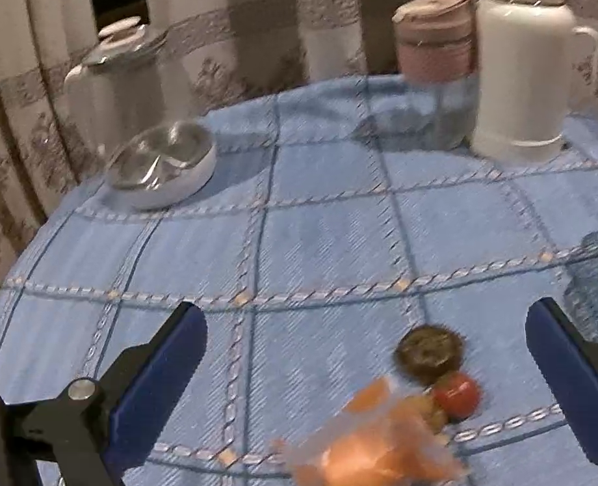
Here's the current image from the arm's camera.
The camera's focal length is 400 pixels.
Prompt: If I drew a straight line from the spot at pixel x=447, y=467 to the spot at pixel x=416, y=63, how long would it be (m)?
Response: Approximately 0.373 meters.

Prompt: Camera-to-spot at pixel x=442, y=123 range (m)?
Response: Approximately 0.456 meters.

Prompt: closest to cam between the spot at pixel x=416, y=63 and the spot at pixel x=447, y=467?
Response: The spot at pixel x=447, y=467.

Prompt: So how far away from us is the spot at pixel x=470, y=215 in this picture (m)?
Response: Approximately 0.343 meters.

Prompt: What is the depth value of the spot at pixel x=220, y=295 (m)?
Response: Approximately 0.328 meters.

